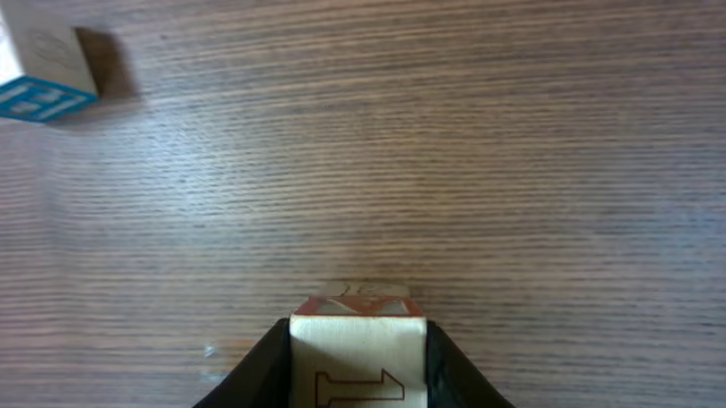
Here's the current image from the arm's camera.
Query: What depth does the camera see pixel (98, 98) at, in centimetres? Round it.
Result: 15 cm.
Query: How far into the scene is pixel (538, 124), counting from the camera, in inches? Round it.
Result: 5 in.
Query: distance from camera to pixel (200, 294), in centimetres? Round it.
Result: 15 cm.
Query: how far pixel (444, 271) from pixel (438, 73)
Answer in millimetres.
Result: 72 mm.
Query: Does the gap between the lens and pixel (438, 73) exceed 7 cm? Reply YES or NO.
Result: YES.
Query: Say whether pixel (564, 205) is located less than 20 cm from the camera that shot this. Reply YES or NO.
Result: YES.
